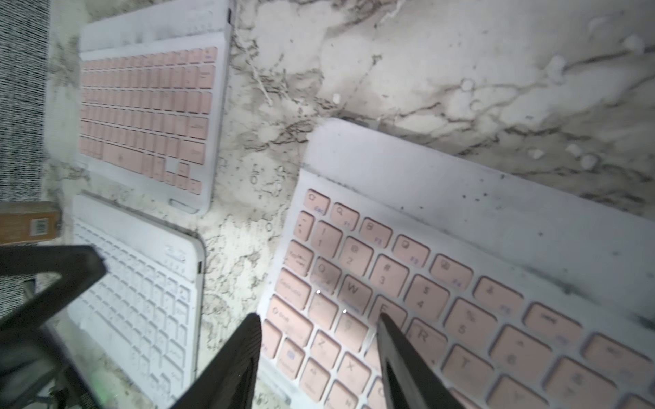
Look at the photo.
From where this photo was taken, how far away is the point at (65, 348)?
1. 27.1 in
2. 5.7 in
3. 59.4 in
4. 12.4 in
4
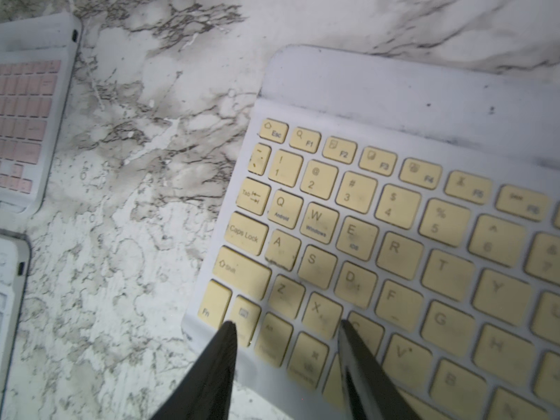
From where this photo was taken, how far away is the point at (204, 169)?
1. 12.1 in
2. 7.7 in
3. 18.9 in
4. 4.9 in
4
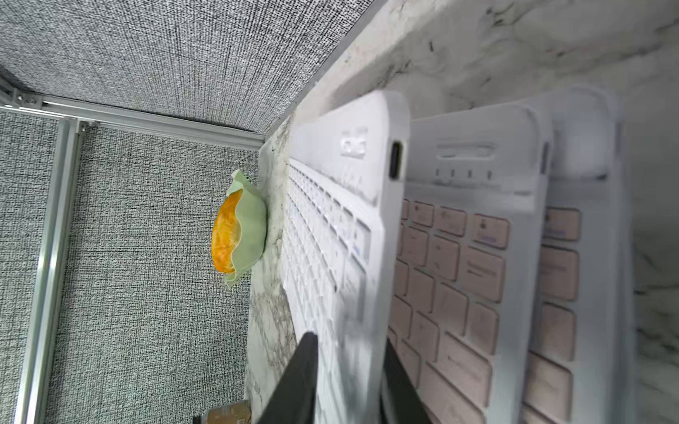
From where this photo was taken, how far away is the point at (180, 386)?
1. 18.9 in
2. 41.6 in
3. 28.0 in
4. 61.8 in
3
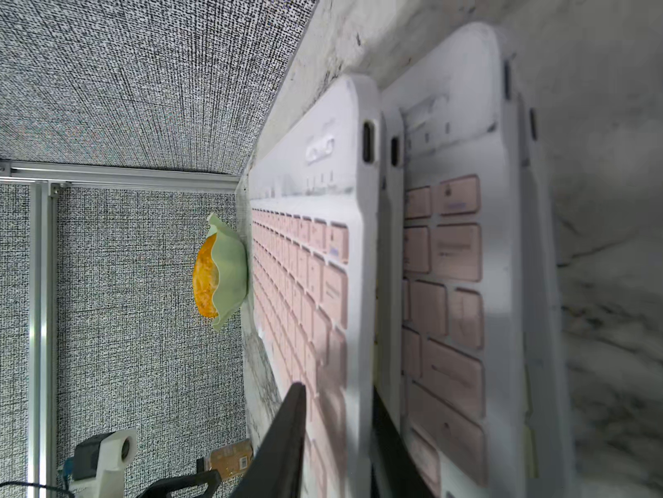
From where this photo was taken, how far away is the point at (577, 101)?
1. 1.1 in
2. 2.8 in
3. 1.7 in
2
